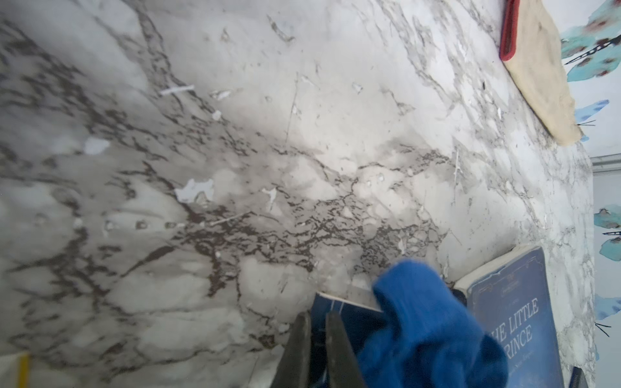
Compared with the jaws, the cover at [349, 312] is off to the right.
